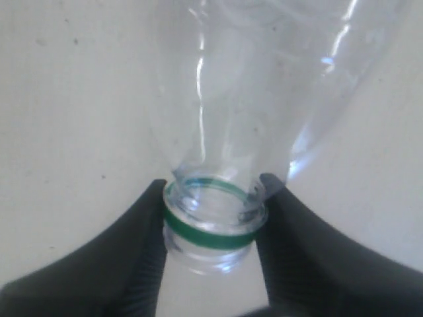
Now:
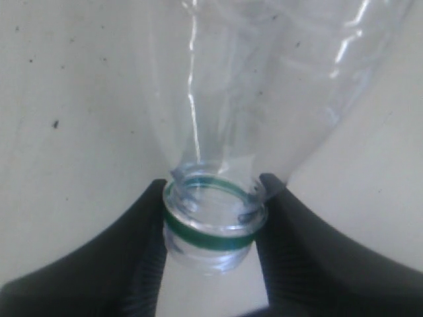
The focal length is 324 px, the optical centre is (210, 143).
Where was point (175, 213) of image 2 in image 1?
moved
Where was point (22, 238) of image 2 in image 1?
hidden
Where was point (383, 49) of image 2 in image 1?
out of view
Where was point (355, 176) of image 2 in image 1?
out of view
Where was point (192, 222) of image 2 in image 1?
moved
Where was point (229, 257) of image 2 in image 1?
moved
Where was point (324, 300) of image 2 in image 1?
on the gripper
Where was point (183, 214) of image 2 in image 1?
moved
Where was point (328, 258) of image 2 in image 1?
on the gripper
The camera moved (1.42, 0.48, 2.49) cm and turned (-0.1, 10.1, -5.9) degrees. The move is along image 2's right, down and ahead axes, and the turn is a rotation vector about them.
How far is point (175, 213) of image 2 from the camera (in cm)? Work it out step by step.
Same point in image 1: it moved, so can't triangulate
Depth ≈ 10.8 cm
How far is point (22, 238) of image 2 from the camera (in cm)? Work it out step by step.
Same point in image 1: hidden, so can't triangulate
Depth ≈ 14.2 cm
